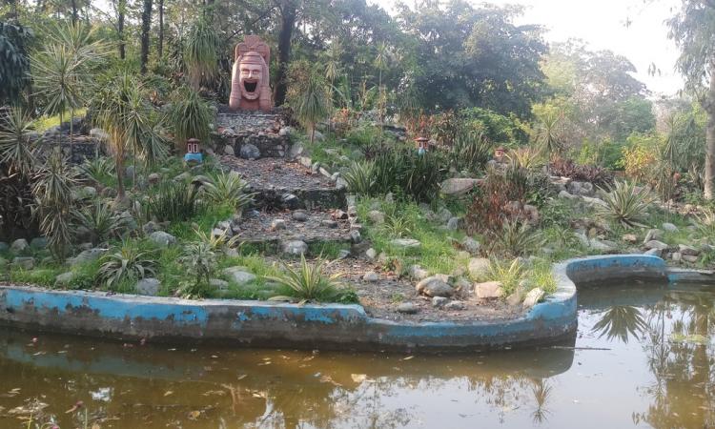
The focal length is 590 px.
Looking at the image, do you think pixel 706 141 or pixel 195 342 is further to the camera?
pixel 706 141

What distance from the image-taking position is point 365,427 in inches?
145

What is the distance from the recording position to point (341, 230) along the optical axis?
7.96 m

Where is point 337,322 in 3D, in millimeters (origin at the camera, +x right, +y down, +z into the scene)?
(-171, 903, 4938)

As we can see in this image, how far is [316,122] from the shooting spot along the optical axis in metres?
11.4

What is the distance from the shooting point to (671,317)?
21.0ft

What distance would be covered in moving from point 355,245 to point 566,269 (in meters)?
2.60

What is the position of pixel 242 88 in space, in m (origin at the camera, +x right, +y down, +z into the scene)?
(-2.71, -2.98, 13.97)

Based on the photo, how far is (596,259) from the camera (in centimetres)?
768

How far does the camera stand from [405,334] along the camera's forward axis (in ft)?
16.2

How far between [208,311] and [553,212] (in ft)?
19.0

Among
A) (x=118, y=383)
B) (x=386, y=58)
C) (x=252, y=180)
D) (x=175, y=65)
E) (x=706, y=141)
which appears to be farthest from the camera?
(x=386, y=58)

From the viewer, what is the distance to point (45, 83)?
21.6 ft

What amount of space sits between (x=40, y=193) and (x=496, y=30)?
49.1ft

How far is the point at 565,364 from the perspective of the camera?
483 centimetres

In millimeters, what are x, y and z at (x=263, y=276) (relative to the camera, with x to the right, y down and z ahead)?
(-860, 572, 5414)

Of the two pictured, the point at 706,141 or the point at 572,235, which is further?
the point at 706,141

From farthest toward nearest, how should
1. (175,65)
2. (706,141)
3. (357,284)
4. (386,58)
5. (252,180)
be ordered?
(386,58)
(175,65)
(706,141)
(252,180)
(357,284)

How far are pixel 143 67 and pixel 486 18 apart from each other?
10395 millimetres

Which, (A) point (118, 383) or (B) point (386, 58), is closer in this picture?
(A) point (118, 383)

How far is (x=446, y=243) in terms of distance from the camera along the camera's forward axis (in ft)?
24.4

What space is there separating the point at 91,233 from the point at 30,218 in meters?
0.69

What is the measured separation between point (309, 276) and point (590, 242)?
4.96 meters
